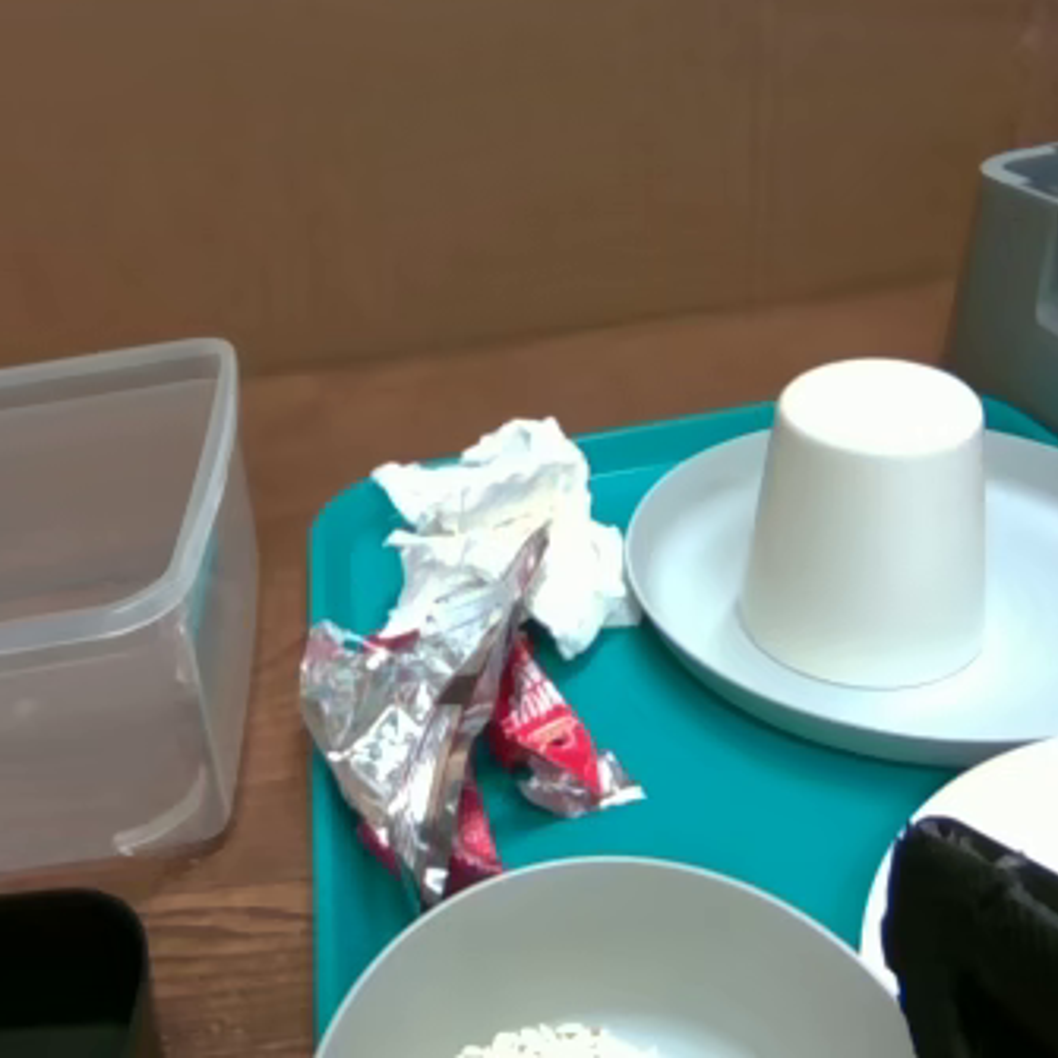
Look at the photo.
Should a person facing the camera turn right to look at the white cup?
no
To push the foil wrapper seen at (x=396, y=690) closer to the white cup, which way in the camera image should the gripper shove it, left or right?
right
